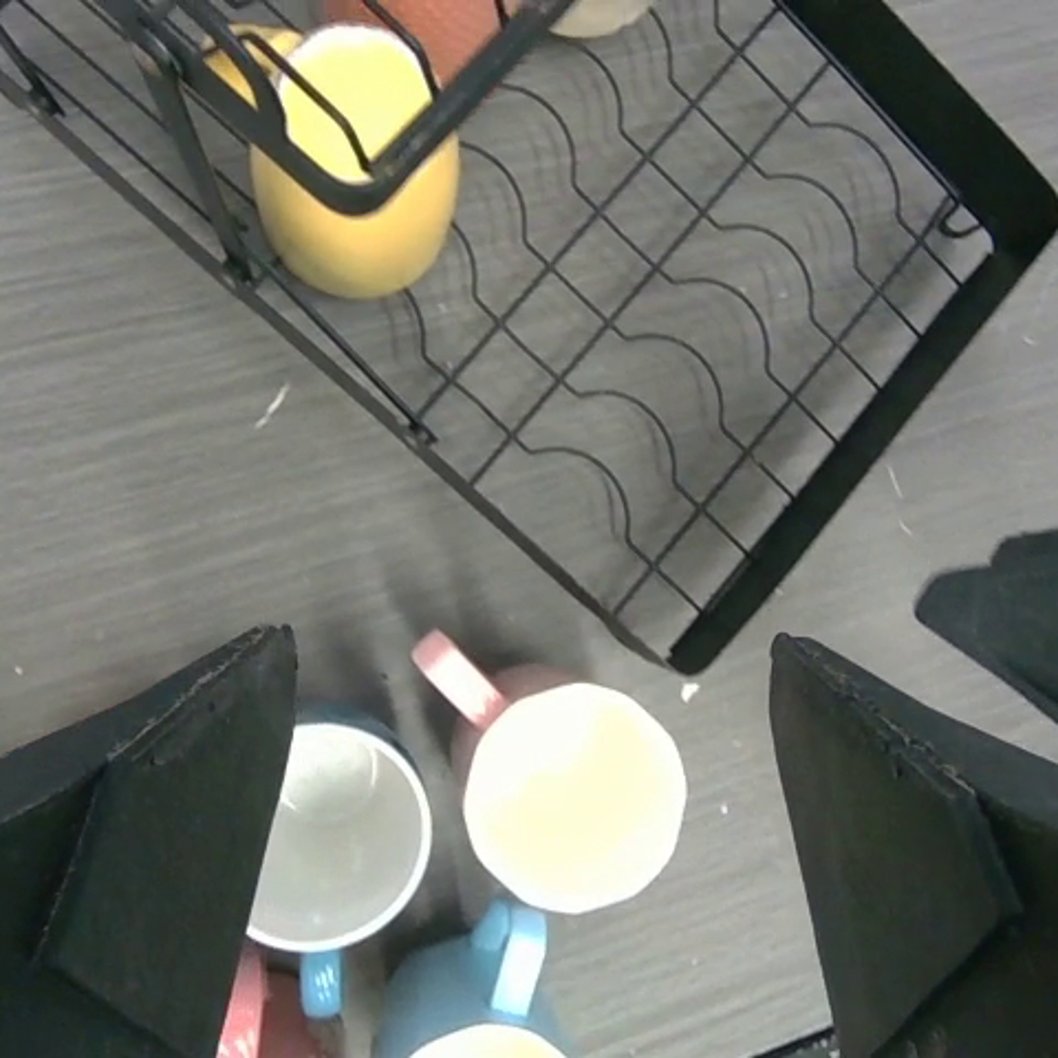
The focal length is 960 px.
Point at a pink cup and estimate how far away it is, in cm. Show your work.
Position in the image: (569, 761)
Edge pixels: (463, 787), (660, 725)
Span in pixels = sqrt((660 - 463)^2 + (787 - 725)^2) = 207 px
True span ≈ 7.6 cm
Distance from the camera = focal length * true span / span in pixels = 960 * 7.6 / 207 = 35.2 cm
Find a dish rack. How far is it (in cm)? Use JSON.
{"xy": [757, 219], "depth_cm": 47.7}
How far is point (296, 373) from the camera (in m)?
0.436
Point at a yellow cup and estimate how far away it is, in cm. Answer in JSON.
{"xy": [369, 254], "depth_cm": 36.1}
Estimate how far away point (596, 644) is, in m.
0.466
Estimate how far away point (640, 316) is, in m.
0.466
